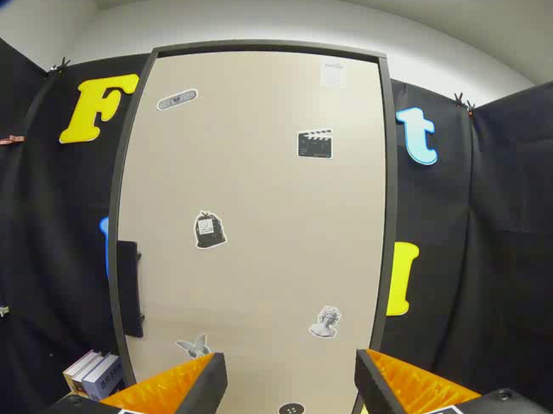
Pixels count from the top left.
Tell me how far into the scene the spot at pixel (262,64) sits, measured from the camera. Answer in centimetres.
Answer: 35.8 centimetres.
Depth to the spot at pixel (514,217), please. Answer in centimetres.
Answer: 73.7 centimetres.
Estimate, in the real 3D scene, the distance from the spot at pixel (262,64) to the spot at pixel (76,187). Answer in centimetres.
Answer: 75.6 centimetres.
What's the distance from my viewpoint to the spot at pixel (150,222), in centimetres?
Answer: 33.6 centimetres.
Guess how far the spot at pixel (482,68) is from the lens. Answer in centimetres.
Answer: 122.4 centimetres.
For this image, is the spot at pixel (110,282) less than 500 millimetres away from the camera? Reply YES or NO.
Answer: YES.
